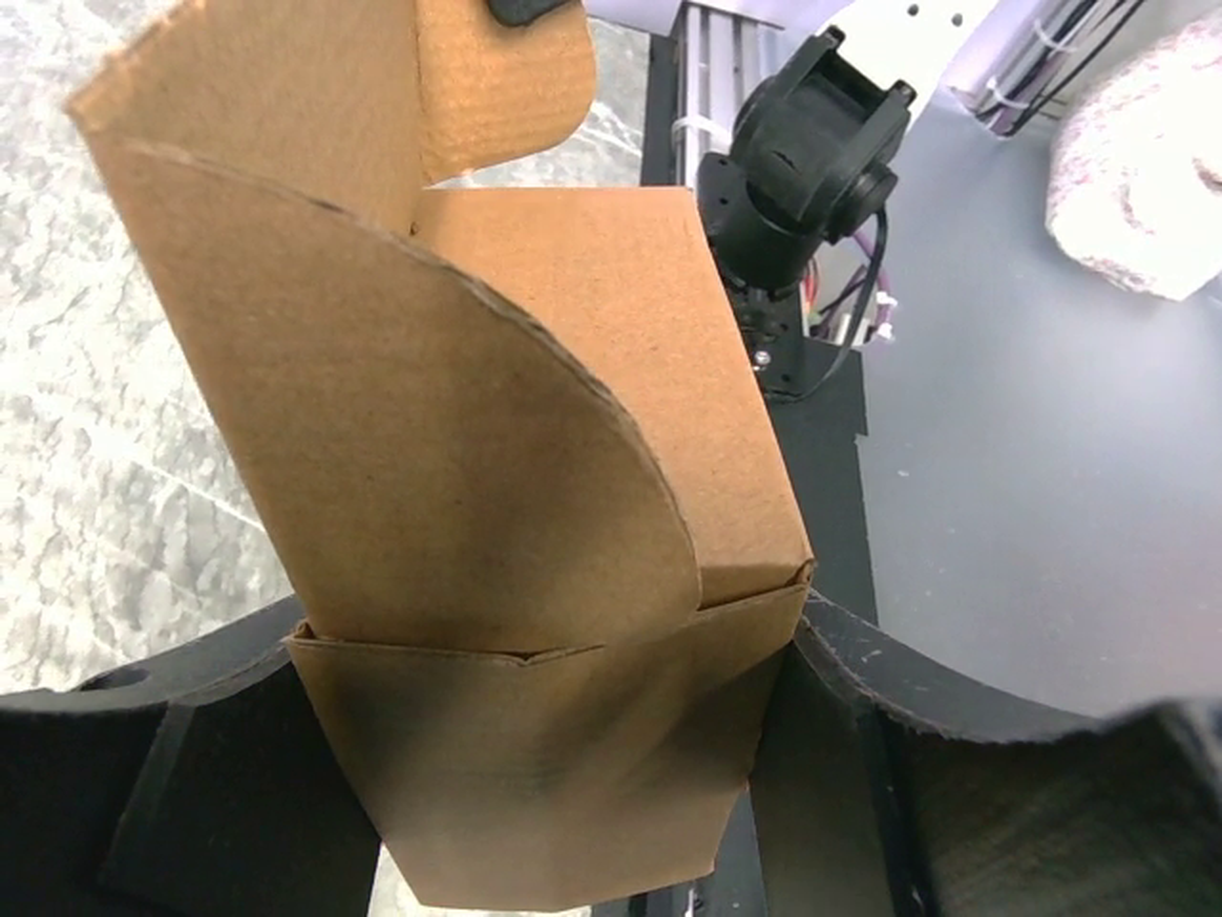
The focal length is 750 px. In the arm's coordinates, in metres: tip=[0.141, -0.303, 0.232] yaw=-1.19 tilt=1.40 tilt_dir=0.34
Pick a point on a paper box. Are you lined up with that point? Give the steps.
Paper box: at (485, 402)
Spot straight below the gripper: (578, 552)
Gap right in the picture ~ -0.023 m
Gap up in the picture ~ -0.023 m (measured parallel to the ground, though from here the point appears above the landing spot)
Picture right, in the arm's axes = (cos(yaw), sin(yaw)) = (cos(-1.19), sin(-1.19)) = (0.372, -0.928)
Picture up, in the arm's axes = (-sin(yaw), cos(yaw)) = (0.928, 0.372)
Move = gap right * picture right + gap up * picture up = -0.023 * (0.372, -0.928) + (-0.023) * (0.928, 0.372) = (-0.030, 0.013) m
Target = tip + move = (0.141, -0.303) + (-0.030, 0.013) = (0.111, -0.290) m
Length of the move = sqrt((-0.030)**2 + 0.013**2) = 0.033 m
Lined up (within 0.02 m)? 0.033 >= 0.02, so no
